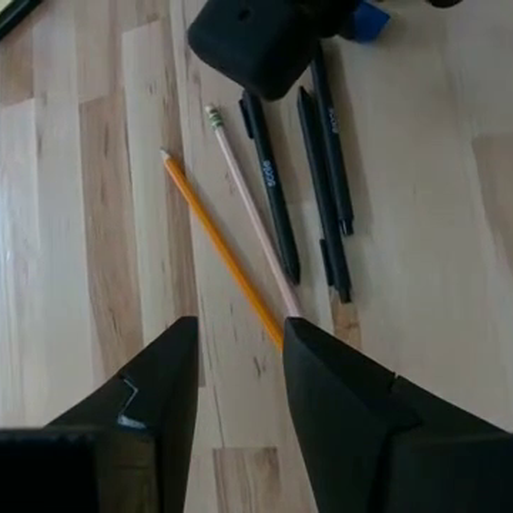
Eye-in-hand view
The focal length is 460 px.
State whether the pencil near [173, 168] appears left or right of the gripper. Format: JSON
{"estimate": "left"}

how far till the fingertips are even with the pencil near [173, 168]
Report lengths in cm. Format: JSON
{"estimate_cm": 24.1}

